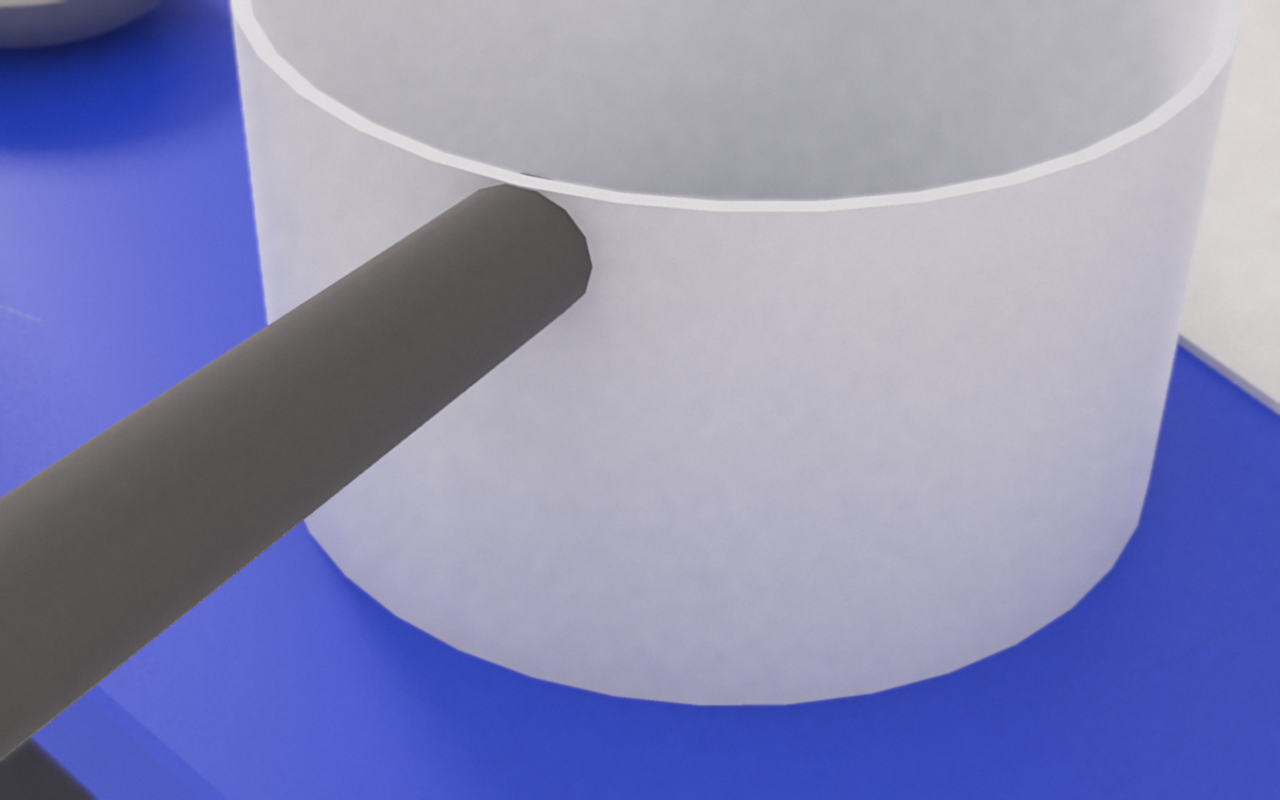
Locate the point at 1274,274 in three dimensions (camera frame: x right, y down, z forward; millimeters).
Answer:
(133, -26, 513)

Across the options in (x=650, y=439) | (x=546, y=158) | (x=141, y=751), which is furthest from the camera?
(x=546, y=158)

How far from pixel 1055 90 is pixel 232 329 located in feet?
0.56

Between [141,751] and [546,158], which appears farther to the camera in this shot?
[546,158]

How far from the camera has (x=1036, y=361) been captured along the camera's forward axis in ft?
1.24

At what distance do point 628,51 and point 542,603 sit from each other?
0.16m

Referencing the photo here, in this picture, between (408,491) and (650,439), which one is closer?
(650,439)

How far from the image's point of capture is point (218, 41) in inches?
23.60

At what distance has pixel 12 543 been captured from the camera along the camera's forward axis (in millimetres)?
244

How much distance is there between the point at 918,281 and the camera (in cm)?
35.8

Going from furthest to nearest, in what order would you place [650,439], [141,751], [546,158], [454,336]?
[546,158] → [141,751] → [650,439] → [454,336]

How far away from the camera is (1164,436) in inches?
18.42

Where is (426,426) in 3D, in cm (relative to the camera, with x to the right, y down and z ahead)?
(-3.4, 0.4, 38.9)

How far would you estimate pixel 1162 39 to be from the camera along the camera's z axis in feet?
1.46

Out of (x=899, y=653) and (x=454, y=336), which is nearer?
(x=454, y=336)

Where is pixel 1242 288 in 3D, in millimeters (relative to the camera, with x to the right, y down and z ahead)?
(125, -23, 508)

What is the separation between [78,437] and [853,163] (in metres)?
0.17

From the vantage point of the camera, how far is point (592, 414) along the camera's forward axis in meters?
0.37

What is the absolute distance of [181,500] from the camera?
26.3cm

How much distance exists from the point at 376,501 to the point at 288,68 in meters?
0.07

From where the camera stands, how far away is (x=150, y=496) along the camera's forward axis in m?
0.26

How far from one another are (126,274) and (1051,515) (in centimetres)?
20.9

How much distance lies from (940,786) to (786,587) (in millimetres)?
40
